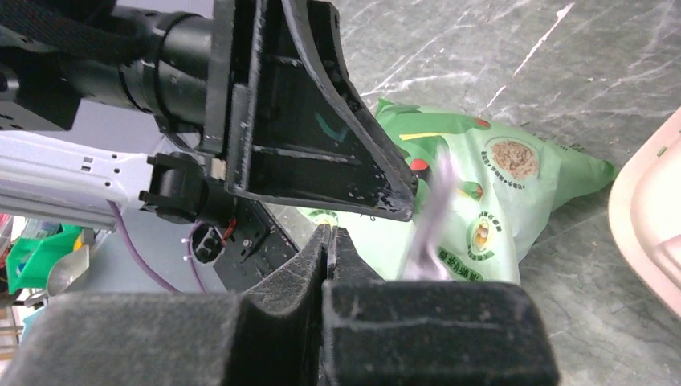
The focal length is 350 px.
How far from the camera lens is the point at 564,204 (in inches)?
13.13

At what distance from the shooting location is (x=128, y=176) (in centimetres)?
41.7

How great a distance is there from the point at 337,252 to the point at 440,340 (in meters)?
0.081

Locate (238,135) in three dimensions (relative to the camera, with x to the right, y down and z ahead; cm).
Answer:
(-4.6, -2.4, 14.9)

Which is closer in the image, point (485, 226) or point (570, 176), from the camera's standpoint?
point (485, 226)

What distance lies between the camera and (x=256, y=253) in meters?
0.513

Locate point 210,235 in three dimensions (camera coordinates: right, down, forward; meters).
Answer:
(-0.217, 0.070, 0.555)

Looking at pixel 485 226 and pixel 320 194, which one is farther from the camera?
pixel 485 226

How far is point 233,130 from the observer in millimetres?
148

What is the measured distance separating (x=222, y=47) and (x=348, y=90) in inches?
2.84

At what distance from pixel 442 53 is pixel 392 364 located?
1.567 ft

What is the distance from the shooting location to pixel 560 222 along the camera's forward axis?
332 millimetres

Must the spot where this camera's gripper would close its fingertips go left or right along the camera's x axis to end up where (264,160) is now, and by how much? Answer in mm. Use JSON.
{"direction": "left", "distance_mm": 32}

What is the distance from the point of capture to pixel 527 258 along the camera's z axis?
13.31 inches

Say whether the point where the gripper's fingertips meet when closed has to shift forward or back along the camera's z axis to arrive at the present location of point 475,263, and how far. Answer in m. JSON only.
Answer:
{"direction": "forward", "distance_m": 0.118}

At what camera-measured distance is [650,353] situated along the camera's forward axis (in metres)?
0.276

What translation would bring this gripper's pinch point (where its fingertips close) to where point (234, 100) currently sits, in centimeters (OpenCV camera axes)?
(-4.1, -5.6, -0.4)

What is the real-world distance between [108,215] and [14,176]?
1.374 ft

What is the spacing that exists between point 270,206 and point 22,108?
36.1 cm

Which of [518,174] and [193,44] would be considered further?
[518,174]

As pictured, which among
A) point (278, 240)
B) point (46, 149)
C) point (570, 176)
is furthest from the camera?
point (278, 240)

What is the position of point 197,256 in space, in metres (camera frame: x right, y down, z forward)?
(-0.245, 0.107, 0.568)

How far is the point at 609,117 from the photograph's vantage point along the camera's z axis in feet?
1.098

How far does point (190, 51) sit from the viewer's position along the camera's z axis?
163mm

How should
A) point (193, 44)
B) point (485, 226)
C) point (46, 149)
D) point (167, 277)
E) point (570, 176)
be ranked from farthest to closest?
point (167, 277)
point (46, 149)
point (570, 176)
point (485, 226)
point (193, 44)

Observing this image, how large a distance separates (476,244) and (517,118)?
18.3 cm

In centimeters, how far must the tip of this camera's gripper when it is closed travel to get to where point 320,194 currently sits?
2.4
